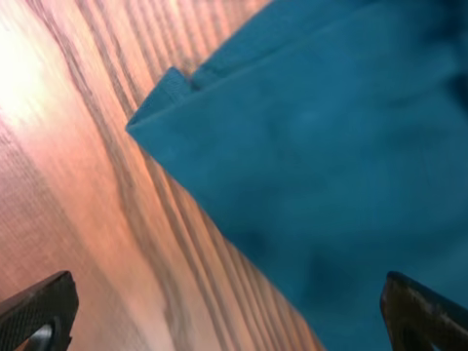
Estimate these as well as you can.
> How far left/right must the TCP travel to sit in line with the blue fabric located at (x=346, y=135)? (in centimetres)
6.5 right
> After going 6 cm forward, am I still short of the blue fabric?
yes
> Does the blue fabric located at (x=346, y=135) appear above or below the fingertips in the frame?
above
